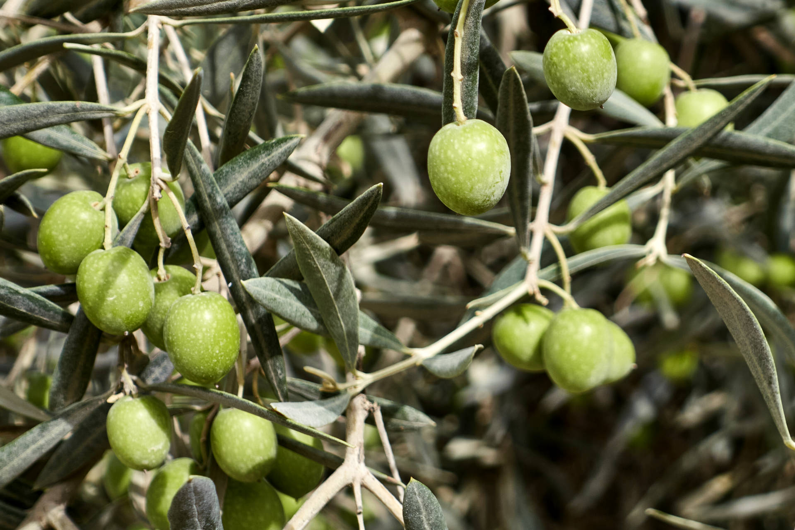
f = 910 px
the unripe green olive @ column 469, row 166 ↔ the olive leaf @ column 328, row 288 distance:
5.1 centimeters
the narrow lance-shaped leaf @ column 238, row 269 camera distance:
22.7 centimeters
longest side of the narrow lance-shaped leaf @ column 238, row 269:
6.8 centimeters
